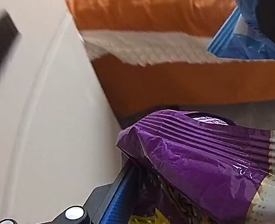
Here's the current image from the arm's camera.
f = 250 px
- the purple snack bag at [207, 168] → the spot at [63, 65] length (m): 0.302
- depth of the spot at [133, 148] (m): 0.123
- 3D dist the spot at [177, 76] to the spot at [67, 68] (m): 0.383
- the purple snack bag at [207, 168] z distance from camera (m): 0.090
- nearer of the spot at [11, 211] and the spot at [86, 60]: spot at [11, 211]
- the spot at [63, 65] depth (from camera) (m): 0.347
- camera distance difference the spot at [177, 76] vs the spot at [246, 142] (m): 0.586
